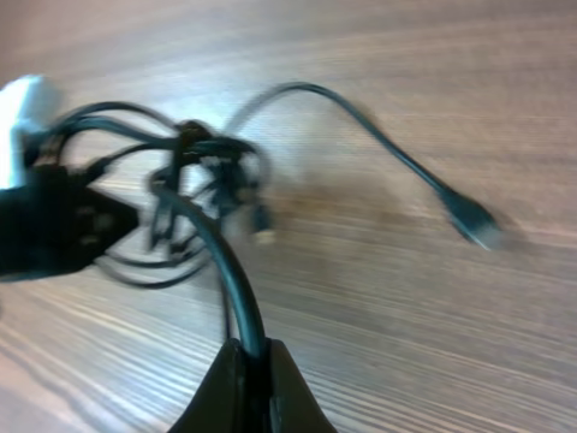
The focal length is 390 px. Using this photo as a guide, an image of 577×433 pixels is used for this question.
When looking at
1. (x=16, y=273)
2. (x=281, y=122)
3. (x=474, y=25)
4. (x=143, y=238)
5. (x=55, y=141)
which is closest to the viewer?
(x=16, y=273)

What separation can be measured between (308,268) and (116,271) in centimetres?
22.1

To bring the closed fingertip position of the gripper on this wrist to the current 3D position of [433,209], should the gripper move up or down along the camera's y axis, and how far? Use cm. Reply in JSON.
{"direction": "up", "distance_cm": 3.9}

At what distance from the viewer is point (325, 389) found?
307mm

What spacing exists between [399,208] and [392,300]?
0.222ft

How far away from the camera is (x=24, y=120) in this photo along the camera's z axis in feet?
0.743

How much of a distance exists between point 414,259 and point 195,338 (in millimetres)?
208

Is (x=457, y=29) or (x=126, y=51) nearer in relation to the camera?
(x=457, y=29)

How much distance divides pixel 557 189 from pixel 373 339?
6.18 inches

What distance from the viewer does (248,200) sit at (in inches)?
13.71

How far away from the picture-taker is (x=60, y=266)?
0.706ft

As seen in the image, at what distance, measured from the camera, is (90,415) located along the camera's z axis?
1.330 ft

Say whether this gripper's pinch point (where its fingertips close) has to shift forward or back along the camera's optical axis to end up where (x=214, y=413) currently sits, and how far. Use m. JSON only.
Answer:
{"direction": "back", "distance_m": 0.035}

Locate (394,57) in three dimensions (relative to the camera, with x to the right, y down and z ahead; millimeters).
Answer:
(82, -124, 310)

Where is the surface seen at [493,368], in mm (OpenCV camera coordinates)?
(133, 99, 265)

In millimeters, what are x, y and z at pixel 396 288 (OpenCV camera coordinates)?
(78, 53, 293)

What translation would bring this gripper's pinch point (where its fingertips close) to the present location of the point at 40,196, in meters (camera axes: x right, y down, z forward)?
(-0.131, -0.046, 0.112)

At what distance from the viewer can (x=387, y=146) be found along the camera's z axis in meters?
0.304

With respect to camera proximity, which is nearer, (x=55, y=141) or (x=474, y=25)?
(x=55, y=141)

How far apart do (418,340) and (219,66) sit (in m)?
0.300

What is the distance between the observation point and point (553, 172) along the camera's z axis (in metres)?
0.262

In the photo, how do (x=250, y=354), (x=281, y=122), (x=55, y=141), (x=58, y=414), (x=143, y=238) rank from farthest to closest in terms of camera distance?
(x=58, y=414) > (x=143, y=238) > (x=281, y=122) > (x=55, y=141) > (x=250, y=354)

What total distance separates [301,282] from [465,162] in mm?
151

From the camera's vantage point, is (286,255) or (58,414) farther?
(58,414)

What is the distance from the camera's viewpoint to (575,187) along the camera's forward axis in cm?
25.7

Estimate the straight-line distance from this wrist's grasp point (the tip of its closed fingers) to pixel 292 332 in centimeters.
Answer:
23.5

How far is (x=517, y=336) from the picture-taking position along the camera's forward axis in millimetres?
261
